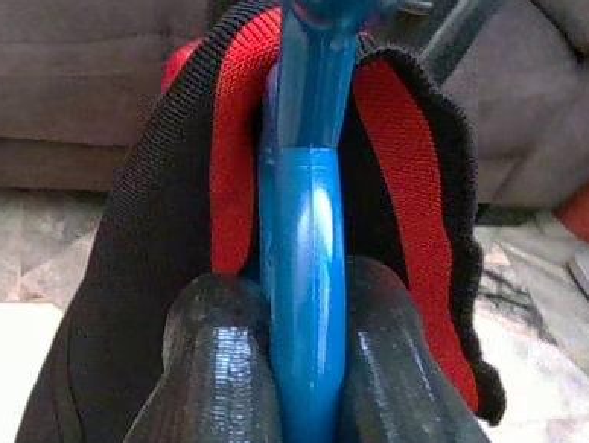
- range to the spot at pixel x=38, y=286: 94 cm
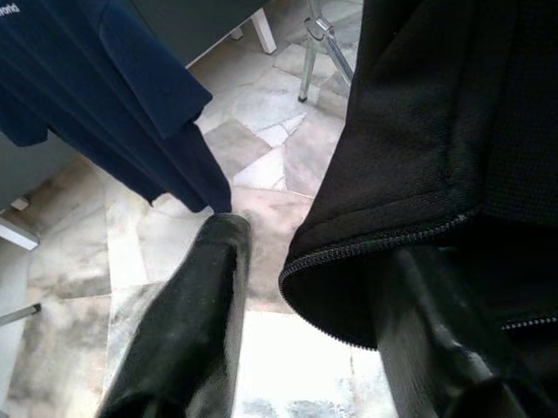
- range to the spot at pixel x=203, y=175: 71 cm
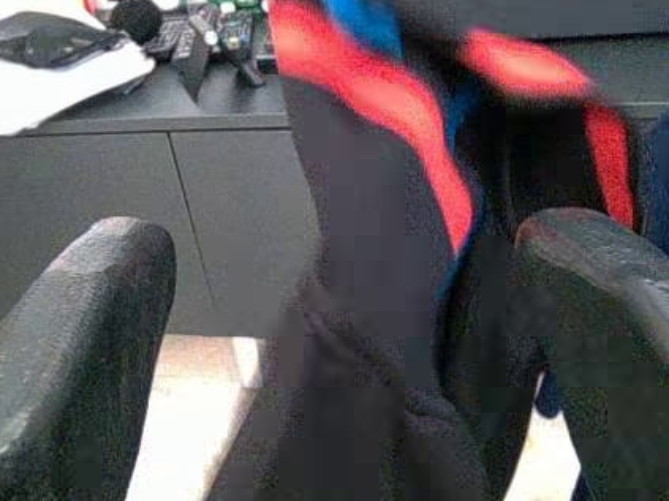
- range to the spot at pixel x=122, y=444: 7 cm
